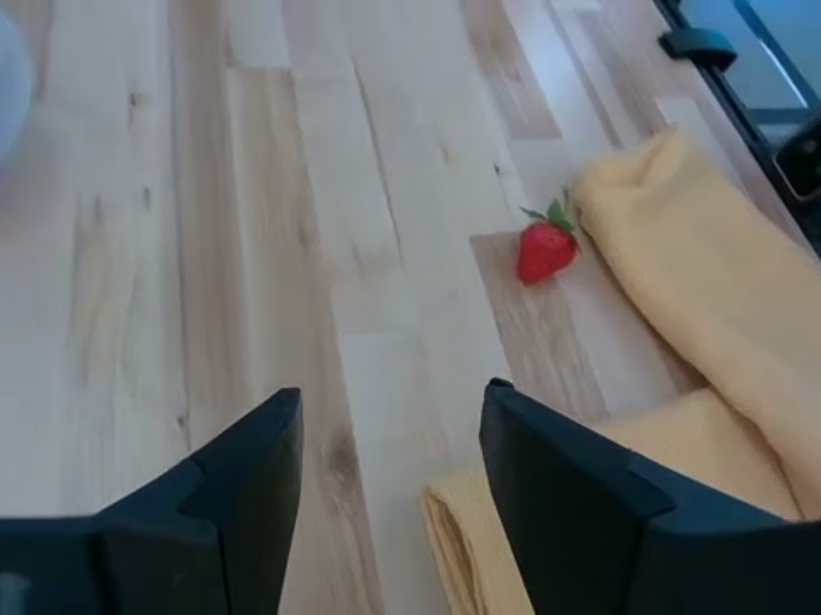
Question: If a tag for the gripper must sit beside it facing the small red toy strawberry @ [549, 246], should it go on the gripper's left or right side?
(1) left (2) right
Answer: 2

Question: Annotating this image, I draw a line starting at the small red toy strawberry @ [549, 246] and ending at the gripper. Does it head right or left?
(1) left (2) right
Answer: 1

